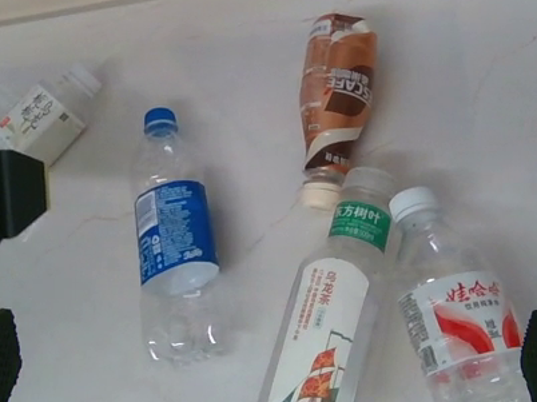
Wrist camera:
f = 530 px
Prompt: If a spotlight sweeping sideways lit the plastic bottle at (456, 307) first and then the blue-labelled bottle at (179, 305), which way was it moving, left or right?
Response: left

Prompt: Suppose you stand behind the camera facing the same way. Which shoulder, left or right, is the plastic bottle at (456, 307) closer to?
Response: right

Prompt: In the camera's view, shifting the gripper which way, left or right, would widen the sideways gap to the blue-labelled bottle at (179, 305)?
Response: right

